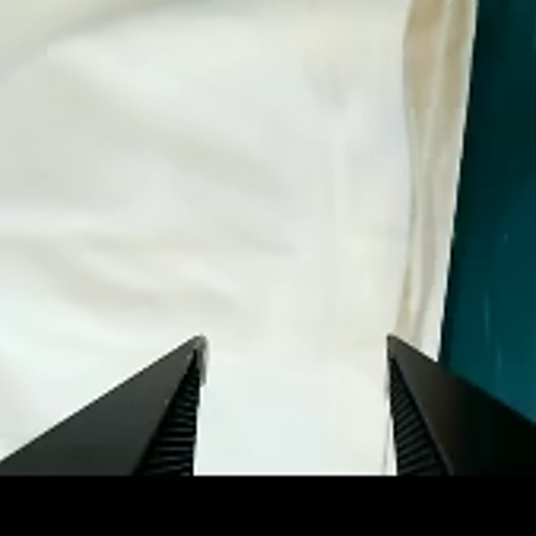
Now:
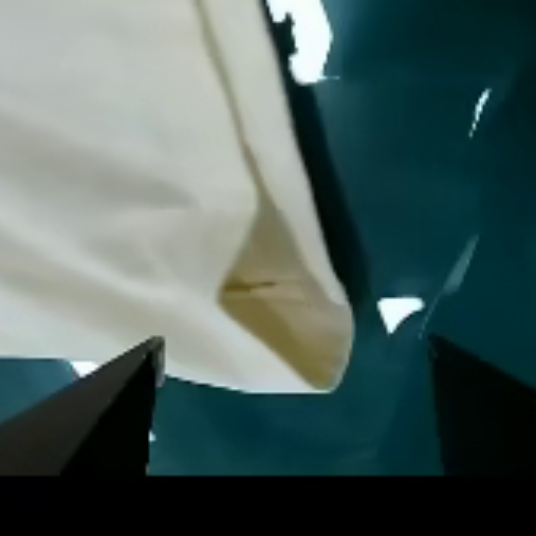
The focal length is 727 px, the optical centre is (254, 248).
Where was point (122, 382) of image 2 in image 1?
on the gripper
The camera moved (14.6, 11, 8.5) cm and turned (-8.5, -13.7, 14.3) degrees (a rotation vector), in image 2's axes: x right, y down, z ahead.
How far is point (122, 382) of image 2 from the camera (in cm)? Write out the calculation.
Match in image 1: it moves with the camera, so can't triangulate
Depth by eye ≈ 14.0 cm
